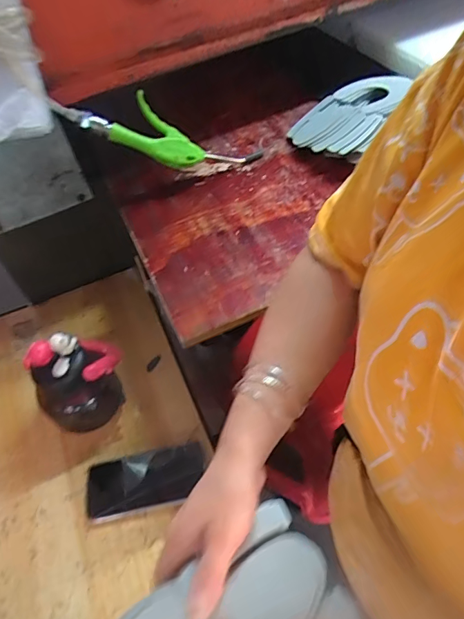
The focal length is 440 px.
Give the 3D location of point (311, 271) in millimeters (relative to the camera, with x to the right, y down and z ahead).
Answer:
(67, -33, 372)

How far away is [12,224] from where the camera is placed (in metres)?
0.708

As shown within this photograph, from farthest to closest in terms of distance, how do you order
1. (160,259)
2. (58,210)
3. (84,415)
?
(58,210)
(84,415)
(160,259)

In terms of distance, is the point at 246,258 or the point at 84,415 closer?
the point at 246,258

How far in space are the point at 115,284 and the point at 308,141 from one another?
1.501ft

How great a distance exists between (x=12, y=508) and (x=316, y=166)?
648 millimetres

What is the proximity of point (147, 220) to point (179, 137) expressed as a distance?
5.18 inches

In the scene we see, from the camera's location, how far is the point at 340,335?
0.370 m

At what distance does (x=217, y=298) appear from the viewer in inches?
19.84

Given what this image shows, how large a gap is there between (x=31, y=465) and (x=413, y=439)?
22.31 inches

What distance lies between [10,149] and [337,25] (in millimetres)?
643

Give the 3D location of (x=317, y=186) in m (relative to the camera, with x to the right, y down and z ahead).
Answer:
(0.119, -0.173, 0.613)

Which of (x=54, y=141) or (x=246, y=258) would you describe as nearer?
(x=246, y=258)

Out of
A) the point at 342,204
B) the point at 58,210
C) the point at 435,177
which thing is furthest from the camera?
the point at 58,210

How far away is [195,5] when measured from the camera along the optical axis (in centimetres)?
68.0

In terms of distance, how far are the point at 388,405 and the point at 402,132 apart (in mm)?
184

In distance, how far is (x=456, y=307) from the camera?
237 mm

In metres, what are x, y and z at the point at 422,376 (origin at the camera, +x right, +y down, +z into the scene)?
(0.111, 0.039, 0.255)

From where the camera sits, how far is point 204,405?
1068 millimetres

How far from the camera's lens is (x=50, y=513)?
23.45 inches

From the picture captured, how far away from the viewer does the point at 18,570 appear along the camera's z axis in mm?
555

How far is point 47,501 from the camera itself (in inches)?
23.87

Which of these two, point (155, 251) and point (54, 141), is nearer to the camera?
point (155, 251)
